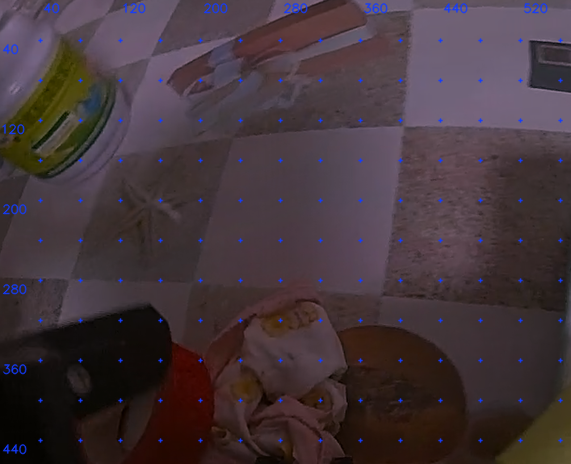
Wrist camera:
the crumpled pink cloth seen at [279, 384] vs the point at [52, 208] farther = The point at [52, 208].
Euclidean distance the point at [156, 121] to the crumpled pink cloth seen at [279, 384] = 14 cm.
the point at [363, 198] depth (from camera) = 16 cm.
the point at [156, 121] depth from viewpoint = 22 cm.
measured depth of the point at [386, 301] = 14 cm.
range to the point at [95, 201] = 21 cm.
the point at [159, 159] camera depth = 21 cm.
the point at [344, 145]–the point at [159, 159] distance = 8 cm.
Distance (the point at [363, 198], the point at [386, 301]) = 4 cm.
